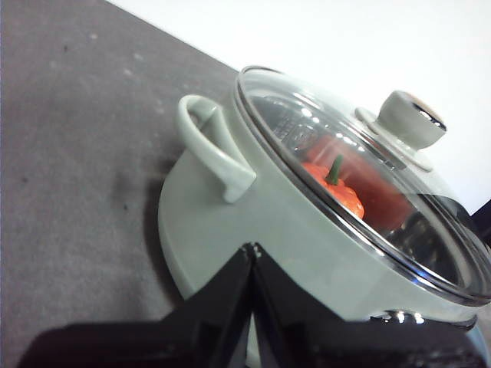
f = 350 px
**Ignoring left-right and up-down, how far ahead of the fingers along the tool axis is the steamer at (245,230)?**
approx. 7cm

